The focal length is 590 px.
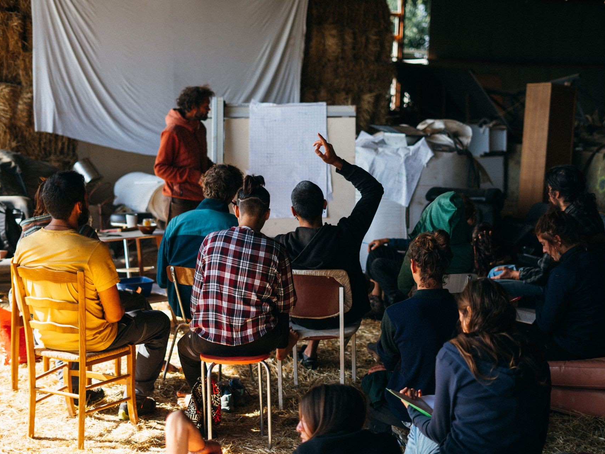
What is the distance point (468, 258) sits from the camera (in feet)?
12.7

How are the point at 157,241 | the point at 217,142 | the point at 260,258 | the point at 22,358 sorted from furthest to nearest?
the point at 157,241 → the point at 217,142 → the point at 22,358 → the point at 260,258

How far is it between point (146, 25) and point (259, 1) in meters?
1.37

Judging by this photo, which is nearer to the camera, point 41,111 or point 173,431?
point 173,431

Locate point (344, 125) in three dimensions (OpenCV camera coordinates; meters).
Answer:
(0.32, -0.77, 4.50)

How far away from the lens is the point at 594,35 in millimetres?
9916

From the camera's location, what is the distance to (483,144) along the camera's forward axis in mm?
7240

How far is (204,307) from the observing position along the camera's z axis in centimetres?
255

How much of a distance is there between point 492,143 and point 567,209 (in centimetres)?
385

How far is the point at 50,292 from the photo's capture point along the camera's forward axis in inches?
102

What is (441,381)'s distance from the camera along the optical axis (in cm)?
175

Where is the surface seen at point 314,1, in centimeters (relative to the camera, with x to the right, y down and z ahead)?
(14, -283, 744)

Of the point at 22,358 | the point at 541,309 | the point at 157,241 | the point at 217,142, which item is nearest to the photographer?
the point at 541,309

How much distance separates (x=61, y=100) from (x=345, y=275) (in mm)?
5085

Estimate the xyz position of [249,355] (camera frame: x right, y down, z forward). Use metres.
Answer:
(-0.23, 0.56, 2.59)

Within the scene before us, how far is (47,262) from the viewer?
2.56 meters

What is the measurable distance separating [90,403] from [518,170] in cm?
602

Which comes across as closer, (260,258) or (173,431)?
(173,431)

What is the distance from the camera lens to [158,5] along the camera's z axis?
686cm

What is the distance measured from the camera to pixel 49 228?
2.66m

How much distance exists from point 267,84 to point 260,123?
2.95 m

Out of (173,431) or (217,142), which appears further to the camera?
(217,142)

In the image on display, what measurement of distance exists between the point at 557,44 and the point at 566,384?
8.35 metres
